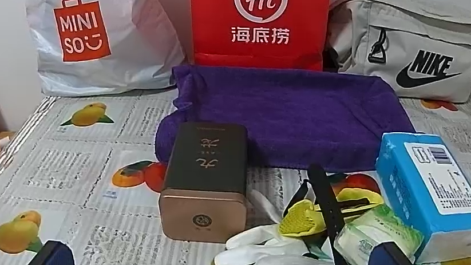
If a finger tracing straight across the picture must touch the yellow sponge before the blue tissue pack, does it start from the left or right? Answer: left
If you numbered the blue tissue pack and the white glove from left to right, which would get number 1: the white glove or the blue tissue pack? Answer: the white glove
